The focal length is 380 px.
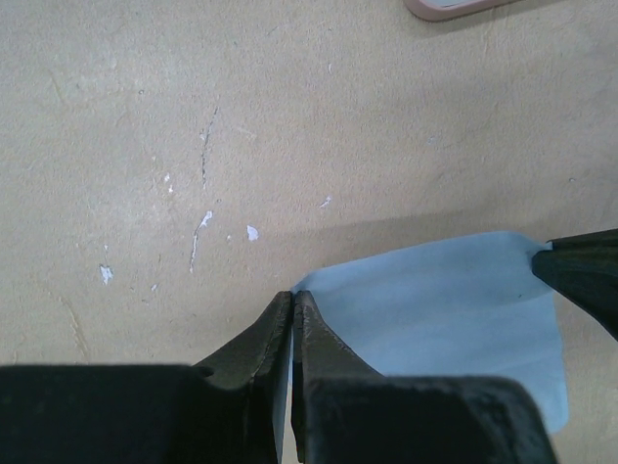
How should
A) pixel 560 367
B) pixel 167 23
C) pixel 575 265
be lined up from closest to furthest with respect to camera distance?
pixel 575 265, pixel 167 23, pixel 560 367

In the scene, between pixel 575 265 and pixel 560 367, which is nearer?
pixel 575 265

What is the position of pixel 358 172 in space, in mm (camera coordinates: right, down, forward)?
(23, -27, 175)

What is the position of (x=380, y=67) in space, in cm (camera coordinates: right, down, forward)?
(3.2, -7.3, 16.8)

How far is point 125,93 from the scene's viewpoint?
167mm

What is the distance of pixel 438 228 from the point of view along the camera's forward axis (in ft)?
0.589

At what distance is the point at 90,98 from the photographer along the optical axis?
0.549 feet

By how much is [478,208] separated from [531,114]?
4.9cm

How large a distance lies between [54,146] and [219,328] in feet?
0.365

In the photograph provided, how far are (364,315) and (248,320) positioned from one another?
5.6 cm

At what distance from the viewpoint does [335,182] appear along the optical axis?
17.5cm

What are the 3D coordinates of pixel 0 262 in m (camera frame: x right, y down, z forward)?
(-0.144, 0.014, 0.177)

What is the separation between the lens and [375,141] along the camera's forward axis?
17.3 centimetres

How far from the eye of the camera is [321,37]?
16.6cm

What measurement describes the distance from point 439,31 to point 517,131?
0.189 ft

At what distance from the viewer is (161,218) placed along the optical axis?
0.577 ft

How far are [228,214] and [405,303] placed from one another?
94mm

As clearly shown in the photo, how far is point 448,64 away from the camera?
16.9 cm

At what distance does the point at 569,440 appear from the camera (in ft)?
0.651

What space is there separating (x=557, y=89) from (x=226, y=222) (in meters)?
0.164

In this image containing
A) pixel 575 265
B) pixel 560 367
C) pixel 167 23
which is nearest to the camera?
pixel 575 265

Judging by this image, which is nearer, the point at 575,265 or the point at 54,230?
the point at 575,265

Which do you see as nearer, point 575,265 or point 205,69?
point 575,265
